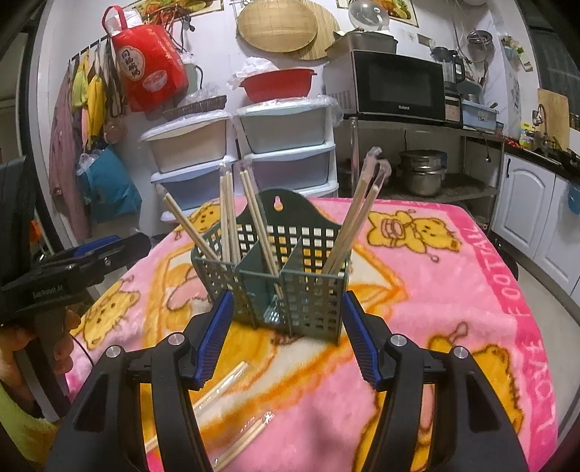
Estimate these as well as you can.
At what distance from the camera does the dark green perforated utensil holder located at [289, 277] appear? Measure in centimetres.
21.3 centimetres.
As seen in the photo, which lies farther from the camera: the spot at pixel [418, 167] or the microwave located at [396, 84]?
The spot at pixel [418, 167].
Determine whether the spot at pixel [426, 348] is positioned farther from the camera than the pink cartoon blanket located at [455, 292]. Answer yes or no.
No.
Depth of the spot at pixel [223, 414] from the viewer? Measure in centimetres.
17.3 centimetres.
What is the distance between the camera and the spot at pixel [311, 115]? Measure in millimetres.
697 millimetres.
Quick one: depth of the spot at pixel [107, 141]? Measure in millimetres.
715 millimetres.
